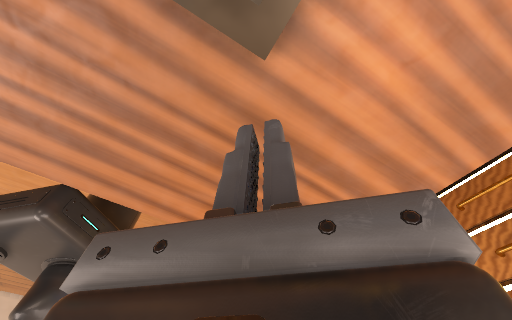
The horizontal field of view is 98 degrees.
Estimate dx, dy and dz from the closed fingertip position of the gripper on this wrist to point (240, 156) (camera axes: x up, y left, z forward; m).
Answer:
(-0.015, 0.012, -0.034)

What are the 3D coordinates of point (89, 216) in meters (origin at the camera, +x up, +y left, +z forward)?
(-0.120, 0.352, 0.476)

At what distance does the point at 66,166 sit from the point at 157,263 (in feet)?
1.366

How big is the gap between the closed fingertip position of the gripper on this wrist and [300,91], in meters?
0.148

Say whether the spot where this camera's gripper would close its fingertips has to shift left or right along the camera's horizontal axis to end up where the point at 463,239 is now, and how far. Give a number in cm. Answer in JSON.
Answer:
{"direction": "right", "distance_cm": 4.2}

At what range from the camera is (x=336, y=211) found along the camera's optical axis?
2.51 inches

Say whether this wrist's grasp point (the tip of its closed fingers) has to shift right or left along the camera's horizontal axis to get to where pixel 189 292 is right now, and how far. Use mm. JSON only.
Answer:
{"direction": "left", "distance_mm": 20}

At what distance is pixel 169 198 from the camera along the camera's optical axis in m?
0.408

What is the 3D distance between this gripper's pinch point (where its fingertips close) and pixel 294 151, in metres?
0.186

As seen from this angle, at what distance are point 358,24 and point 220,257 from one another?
0.263 meters

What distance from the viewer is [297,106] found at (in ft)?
0.946

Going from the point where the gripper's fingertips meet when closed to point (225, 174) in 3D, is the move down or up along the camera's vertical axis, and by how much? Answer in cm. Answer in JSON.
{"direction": "down", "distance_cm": 2.4}

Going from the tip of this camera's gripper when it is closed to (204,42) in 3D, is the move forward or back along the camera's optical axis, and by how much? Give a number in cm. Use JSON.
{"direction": "forward", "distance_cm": 9.3}

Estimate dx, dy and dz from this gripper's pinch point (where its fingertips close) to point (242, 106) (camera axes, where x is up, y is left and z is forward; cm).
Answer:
(5.2, 2.2, 13.8)

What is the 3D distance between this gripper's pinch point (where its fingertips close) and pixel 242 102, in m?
0.147

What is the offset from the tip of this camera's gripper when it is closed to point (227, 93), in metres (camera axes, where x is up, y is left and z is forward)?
(0.066, 0.040, 0.128)

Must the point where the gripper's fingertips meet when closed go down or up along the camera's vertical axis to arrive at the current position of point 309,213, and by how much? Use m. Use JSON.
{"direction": "down", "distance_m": 0.033}

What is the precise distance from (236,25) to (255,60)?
0.048 m

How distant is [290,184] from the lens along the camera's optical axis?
9.4 centimetres

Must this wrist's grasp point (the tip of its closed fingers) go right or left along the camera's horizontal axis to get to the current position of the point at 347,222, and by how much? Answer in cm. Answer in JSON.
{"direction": "right", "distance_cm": 2.0}
